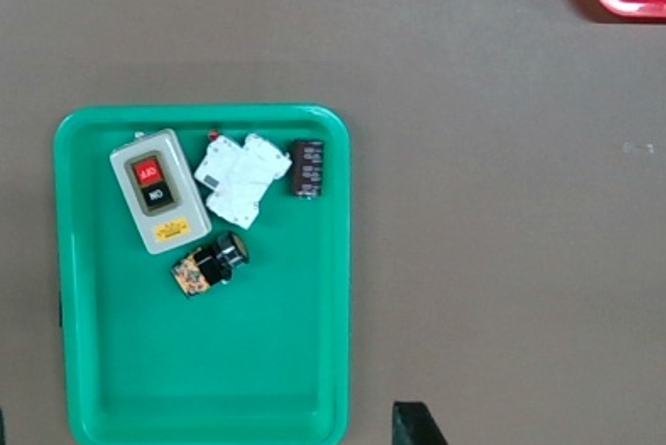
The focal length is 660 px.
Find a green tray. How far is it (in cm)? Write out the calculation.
Position in the image: (232, 369)
Endpoints: (61, 280), (349, 280)
Span in the image = 349 - 61 = 288 px
Real span ~ 26.4 cm
Depth = focal length * real span / span in the image = 660 * 26.4 / 288 = 60.5 cm
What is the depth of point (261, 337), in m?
0.633
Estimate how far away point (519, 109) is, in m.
0.600
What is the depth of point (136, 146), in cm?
56.3
